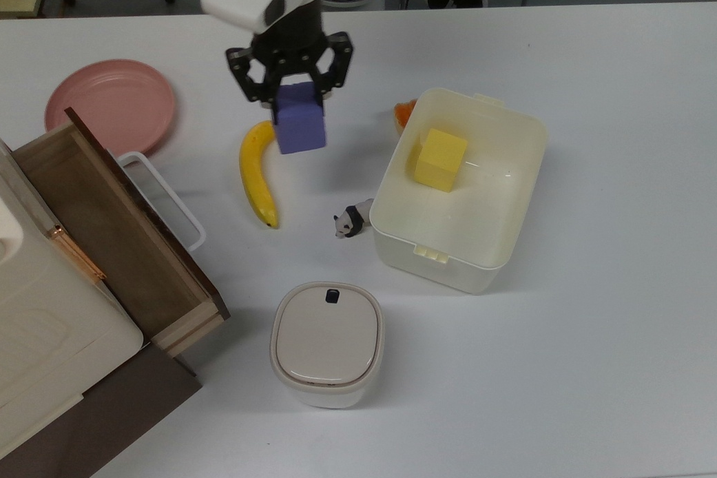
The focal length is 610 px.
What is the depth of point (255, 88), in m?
0.688
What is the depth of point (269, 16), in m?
0.555
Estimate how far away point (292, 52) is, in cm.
66.3
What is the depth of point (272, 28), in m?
0.609
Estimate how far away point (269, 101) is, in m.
0.706
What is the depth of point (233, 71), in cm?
65.9
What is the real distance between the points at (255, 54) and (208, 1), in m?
0.106
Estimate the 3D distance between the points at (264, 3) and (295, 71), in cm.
14.4
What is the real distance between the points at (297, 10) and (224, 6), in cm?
7.9
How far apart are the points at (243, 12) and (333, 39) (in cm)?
15.1
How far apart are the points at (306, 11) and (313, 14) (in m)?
0.011
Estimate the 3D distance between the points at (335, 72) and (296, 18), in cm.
10.9
